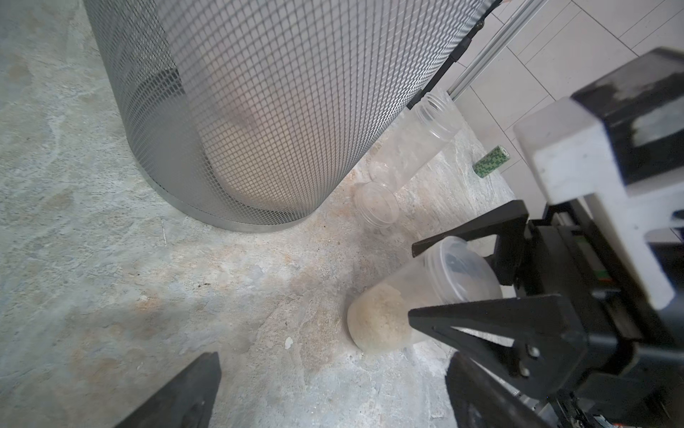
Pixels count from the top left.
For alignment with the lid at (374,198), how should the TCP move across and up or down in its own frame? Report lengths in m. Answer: right 0.060 m / down 0.036 m
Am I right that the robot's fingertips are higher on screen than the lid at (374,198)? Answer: no
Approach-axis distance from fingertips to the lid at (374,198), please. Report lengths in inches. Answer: approximately 10.1 in
